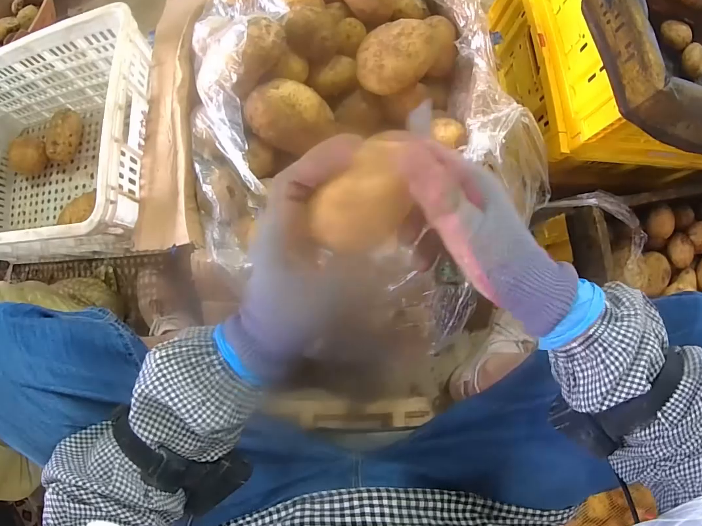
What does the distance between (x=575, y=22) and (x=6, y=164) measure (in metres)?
1.252

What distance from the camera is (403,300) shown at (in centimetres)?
44.7

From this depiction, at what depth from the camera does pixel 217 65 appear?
0.411 m

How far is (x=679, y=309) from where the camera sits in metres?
0.279

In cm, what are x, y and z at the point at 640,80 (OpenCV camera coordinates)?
(32.4, -19.7, 33.1)

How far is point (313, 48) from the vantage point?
45.9 centimetres

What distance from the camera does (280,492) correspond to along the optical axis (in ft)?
1.221

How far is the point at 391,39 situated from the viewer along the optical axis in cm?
45.0

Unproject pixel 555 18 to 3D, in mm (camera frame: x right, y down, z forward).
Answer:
(333, -394, 507)

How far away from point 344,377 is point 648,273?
578mm

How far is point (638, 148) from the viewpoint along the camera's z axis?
493mm

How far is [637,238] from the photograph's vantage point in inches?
21.07

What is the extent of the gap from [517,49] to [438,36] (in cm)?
27.2

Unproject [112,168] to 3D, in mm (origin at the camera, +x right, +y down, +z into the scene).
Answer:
(-310, -115, 446)

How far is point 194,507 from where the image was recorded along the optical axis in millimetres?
282

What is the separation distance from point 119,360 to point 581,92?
2.159 ft

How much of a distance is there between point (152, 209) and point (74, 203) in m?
0.332
